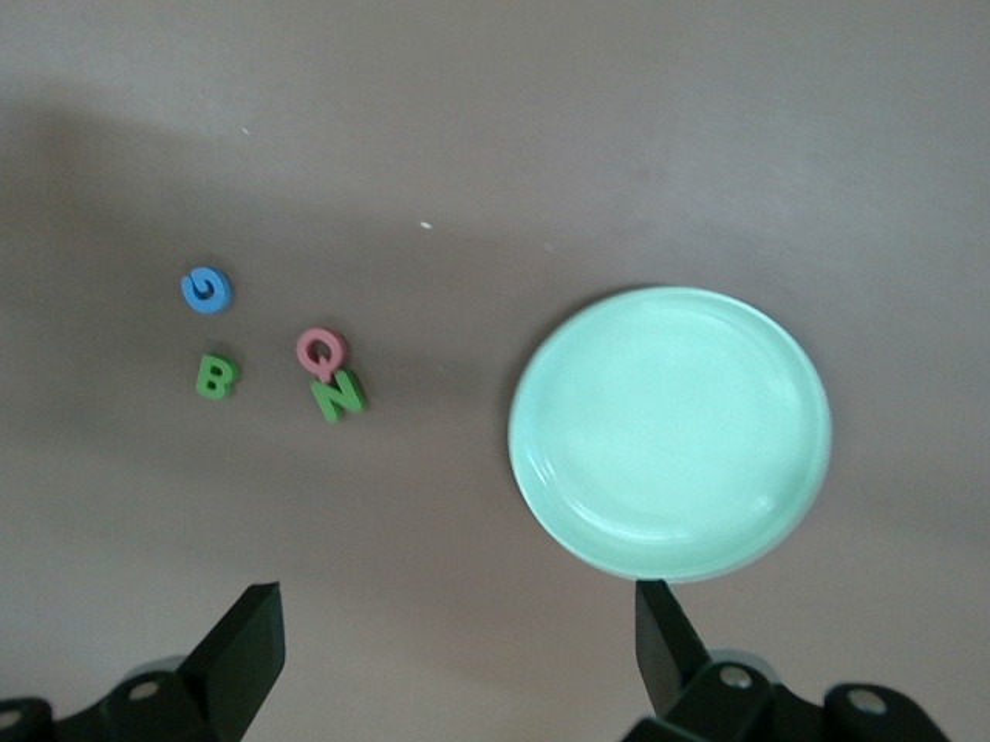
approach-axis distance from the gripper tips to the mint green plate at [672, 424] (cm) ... 23.4
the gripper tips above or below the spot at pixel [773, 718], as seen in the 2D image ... above
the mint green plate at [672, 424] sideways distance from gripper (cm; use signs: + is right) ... 12.8
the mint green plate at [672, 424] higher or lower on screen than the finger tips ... higher
